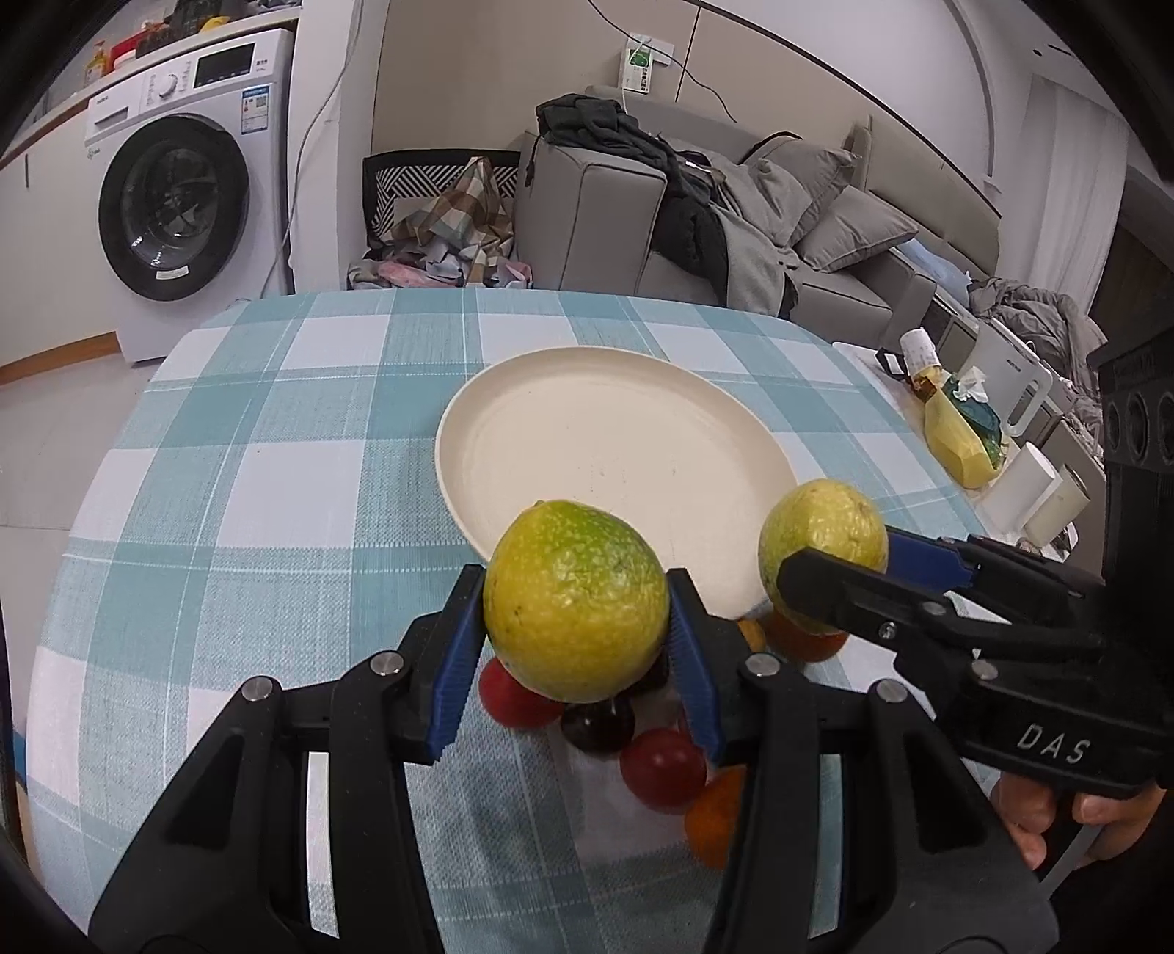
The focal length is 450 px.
Prompt: Estimate the green-yellow speckled fruit at [577, 591]'s real width, not how big it looks in the image.
Response: 1.7 inches.

Prompt: Depth reading at the red tomato at [662, 766]?
Response: 4.8 inches.

Prompt: Compare the depth of the cream plate and the green-yellow speckled fruit at [577, 591]; which is closer to the camera?
Response: The green-yellow speckled fruit.

Prompt: In this picture, how far from the camera is the dark fruit at [596, 726]?
Response: 5.3 inches.

